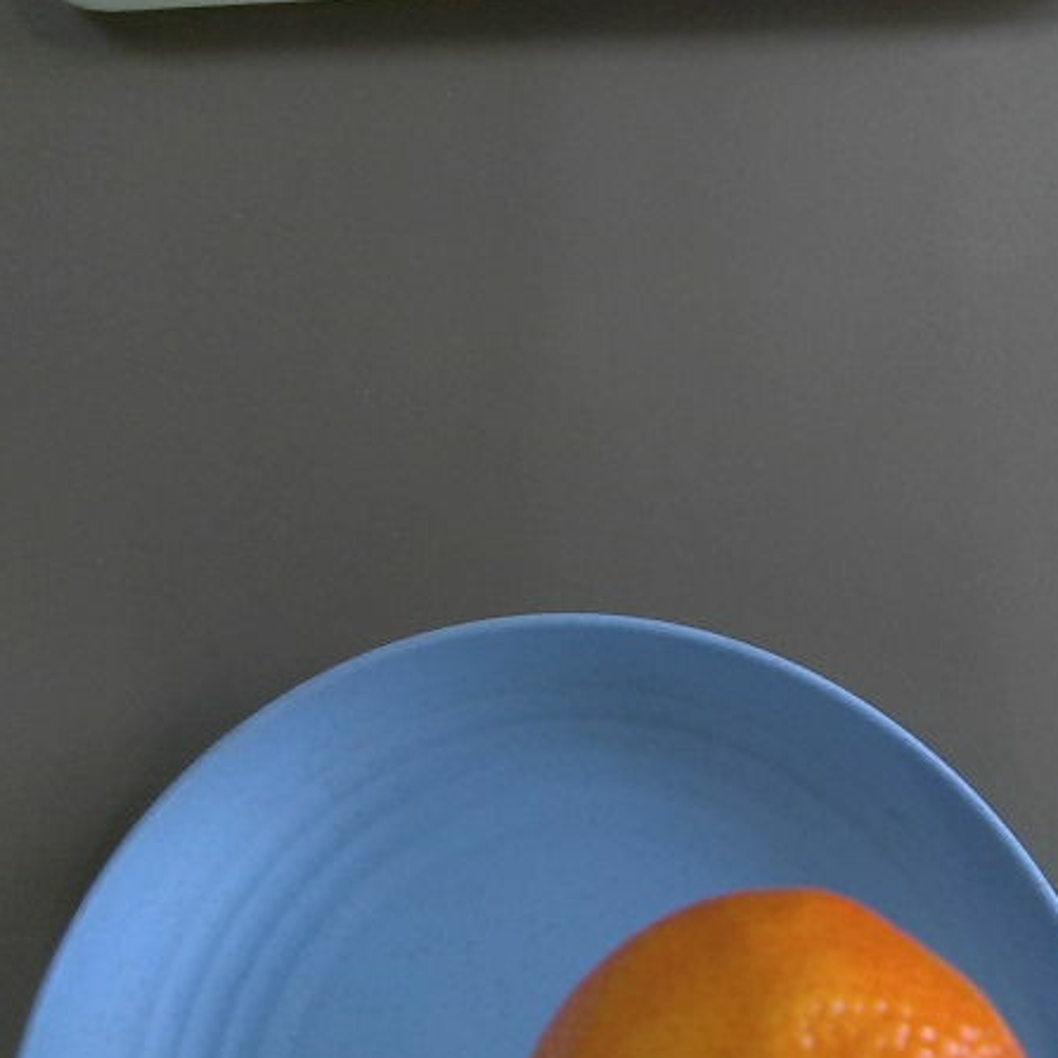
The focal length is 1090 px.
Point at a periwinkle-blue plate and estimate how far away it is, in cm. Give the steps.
Pixel: (351, 917)
Endpoints: (112, 861), (1030, 861)
Size in pixels = 1030 - 112 = 918 px
Real size: about 18.9 cm
Depth = focal length * real size / size in pixels = 1090 * 18.9 / 918 = 22.4 cm
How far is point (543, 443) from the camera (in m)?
0.268
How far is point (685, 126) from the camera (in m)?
0.279
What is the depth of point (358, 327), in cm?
27.7
